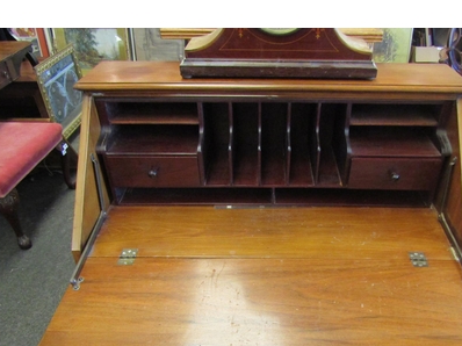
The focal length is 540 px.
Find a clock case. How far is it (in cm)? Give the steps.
Pixel: (278, 53)
Edge pixels: (185, 53), (370, 56)
Size in pixels = sqrt((370 - 185)**2 + (56 - 53)**2) = 185 px
Real size ~ 40.5 cm
Distance from the camera = focal length * real size / size in pixels = 540 * 40.5 / 185 = 118.2 cm
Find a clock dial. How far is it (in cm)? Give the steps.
Pixel: (279, 31)
Edge pixels: (261, 30), (297, 29)
Size in pixels = sqrt((297 - 261)**2 + (30 - 29)**2) = 36 px
Real size ~ 7.7 cm
Distance from the camera = focal length * real size / size in pixels = 540 * 7.7 / 36 = 115.5 cm
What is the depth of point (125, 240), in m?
1.217
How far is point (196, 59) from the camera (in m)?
1.195
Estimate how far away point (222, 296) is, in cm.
108.4
